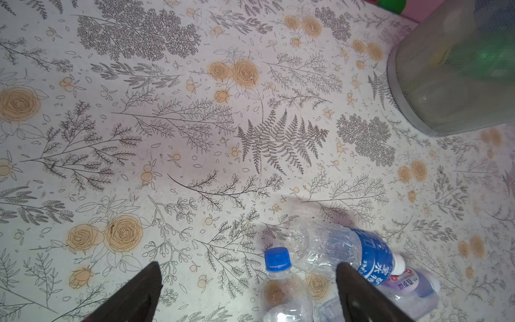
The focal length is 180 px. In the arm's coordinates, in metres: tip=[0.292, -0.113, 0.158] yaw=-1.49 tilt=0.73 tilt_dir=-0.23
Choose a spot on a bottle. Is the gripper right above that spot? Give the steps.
Bottle: pixel (322, 244)
Going straight down, the gripper lands at: (221, 233)
Error right in the image ≈ 0.113 m
Error up in the image ≈ -0.009 m
Image right, in the arm's axes = (cos(yaw), sin(yaw)) = (cos(-1.49), sin(-1.49)) = (0.081, -0.997)
Image up, in the arm's axes = (-sin(yaw), cos(yaw)) = (0.997, 0.081)
Move = error right * image right + error up * image up = 0.113 * (0.081, -0.997) + (-0.009) * (0.997, 0.081) = (0.000, -0.113) m
New position = tip + move = (0.292, -0.113) + (0.000, -0.113) = (0.292, -0.226) m
Distance to move = sqrt(0.000^2 + (-0.113)^2) = 0.113 m
Lined up (within 0.02 m)? 0.113 >= 0.02, so no
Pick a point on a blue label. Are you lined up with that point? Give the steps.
Blue label: pixel (376, 266)
Going straight down, the gripper lands at: (221, 233)
Error right in the image ≈ 0.174 m
Error up in the image ≈ -0.033 m
Image right, in the arm's axes = (cos(yaw), sin(yaw)) = (cos(-1.49), sin(-1.49)) = (0.081, -0.997)
Image up, in the arm's axes = (-sin(yaw), cos(yaw)) = (0.997, 0.081)
Move = error right * image right + error up * image up = 0.174 * (0.081, -0.997) + (-0.033) * (0.997, 0.081) = (-0.019, -0.176) m
New position = tip + move = (0.292, -0.113) + (-0.019, -0.176) = (0.273, -0.289) m
Distance to move = sqrt((-0.019)^2 + (-0.176)^2) = 0.177 m
Lined up (within 0.02 m)? 0.177 >= 0.02, so no
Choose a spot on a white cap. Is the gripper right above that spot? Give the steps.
White cap: pixel (399, 265)
Going straight down, the gripper lands at: (221, 233)
Error right in the image ≈ 0.230 m
Error up in the image ≈ -0.041 m
Image right, in the arm's axes = (cos(yaw), sin(yaw)) = (cos(-1.49), sin(-1.49)) = (0.081, -0.997)
Image up, in the arm's axes = (-sin(yaw), cos(yaw)) = (0.997, 0.081)
Move = error right * image right + error up * image up = 0.230 * (0.081, -0.997) + (-0.041) * (0.997, 0.081) = (-0.022, -0.233) m
New position = tip + move = (0.292, -0.113) + (-0.022, -0.233) = (0.270, -0.346) m
Distance to move = sqrt((-0.022)^2 + (-0.233)^2) = 0.234 m
Lined up (within 0.02 m)? 0.234 >= 0.02, so no
